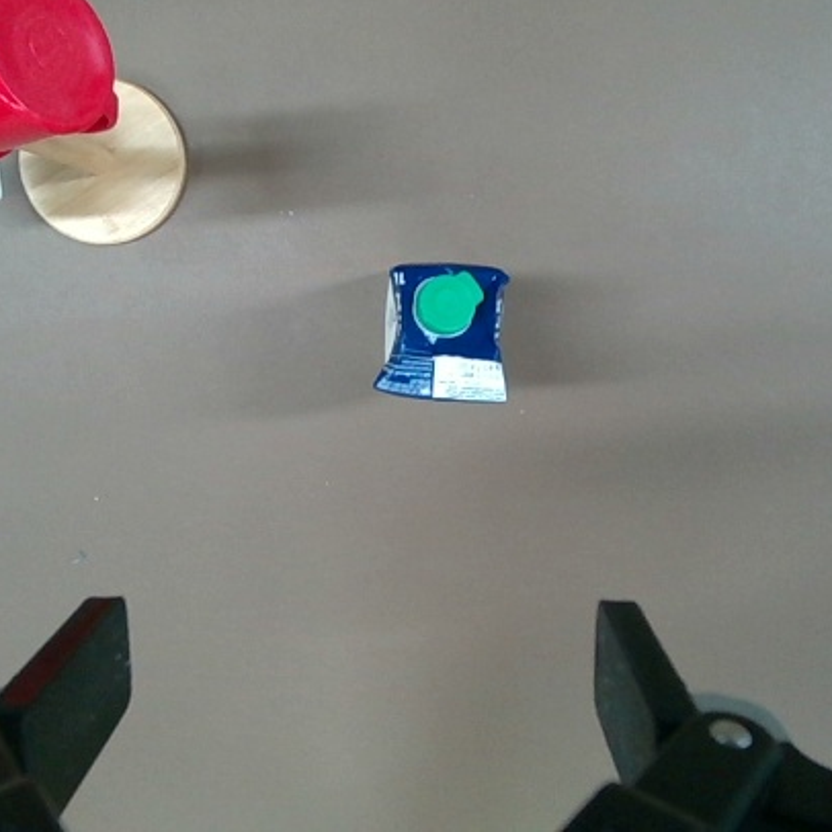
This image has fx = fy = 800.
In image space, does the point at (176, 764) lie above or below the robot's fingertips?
Below
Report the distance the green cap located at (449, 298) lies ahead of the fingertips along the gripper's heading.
Approximately 256 millimetres
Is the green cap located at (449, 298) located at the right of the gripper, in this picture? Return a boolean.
True
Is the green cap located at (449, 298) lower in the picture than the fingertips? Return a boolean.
False
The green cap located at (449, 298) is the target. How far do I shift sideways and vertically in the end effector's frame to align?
Right by 29 millimetres / up by 66 millimetres
